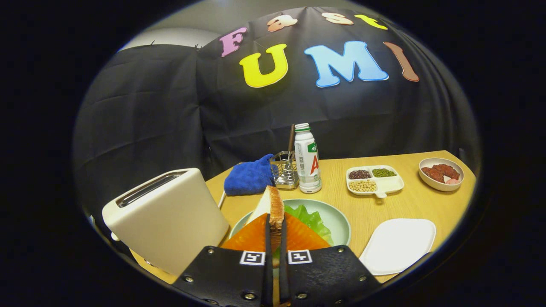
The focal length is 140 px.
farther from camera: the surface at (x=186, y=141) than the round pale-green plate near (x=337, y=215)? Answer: Yes.
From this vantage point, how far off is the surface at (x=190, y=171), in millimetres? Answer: 189 millimetres.
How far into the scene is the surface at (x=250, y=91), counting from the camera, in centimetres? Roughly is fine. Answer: 71 centimetres.
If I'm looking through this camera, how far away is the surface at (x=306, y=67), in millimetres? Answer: 540 millimetres.
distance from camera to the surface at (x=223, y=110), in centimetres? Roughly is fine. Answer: 83 centimetres.
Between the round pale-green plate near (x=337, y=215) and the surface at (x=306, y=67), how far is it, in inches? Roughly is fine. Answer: 28 inches.
